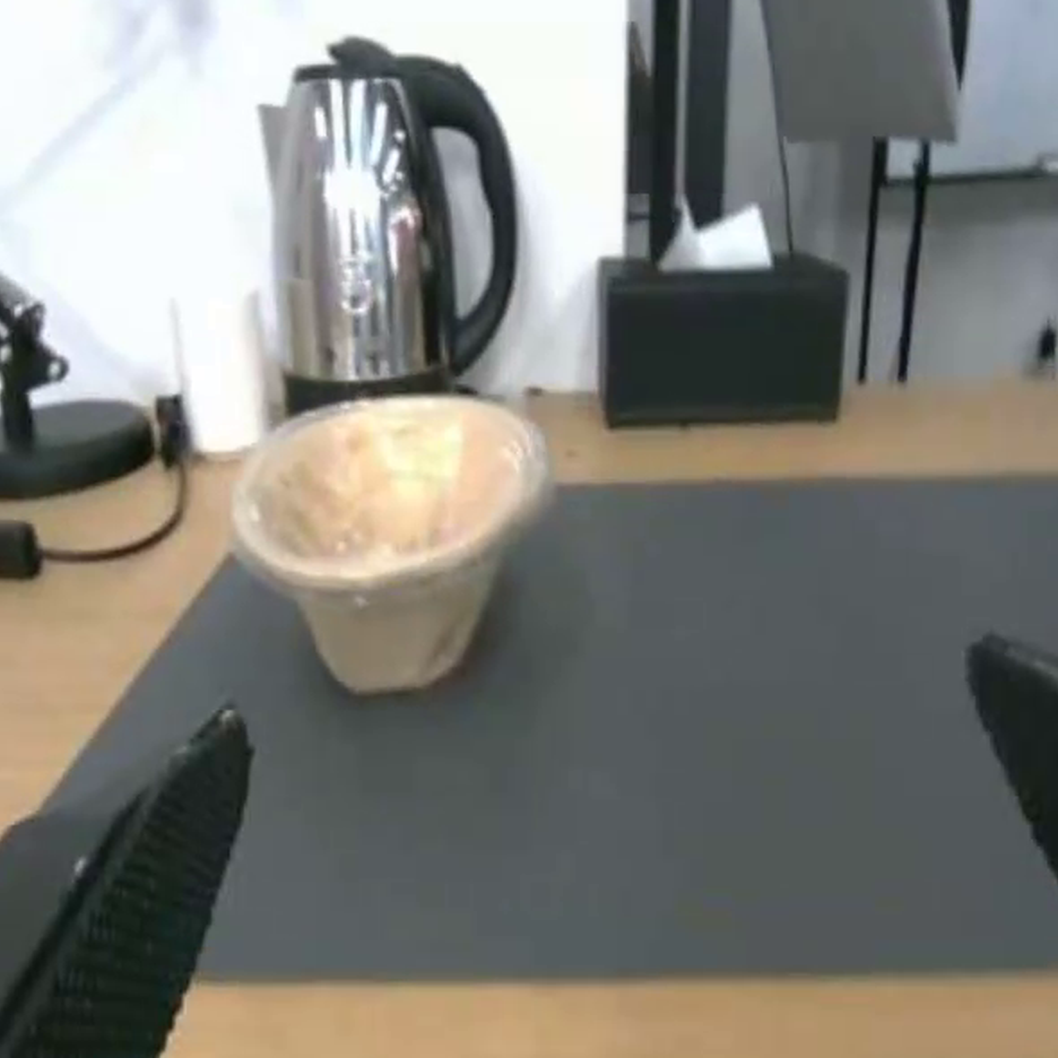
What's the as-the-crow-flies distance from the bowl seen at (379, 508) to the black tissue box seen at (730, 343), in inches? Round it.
14 inches
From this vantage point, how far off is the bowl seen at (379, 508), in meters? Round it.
0.47 meters
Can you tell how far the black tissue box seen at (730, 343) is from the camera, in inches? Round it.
28 inches
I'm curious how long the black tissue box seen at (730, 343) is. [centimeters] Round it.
20 centimeters
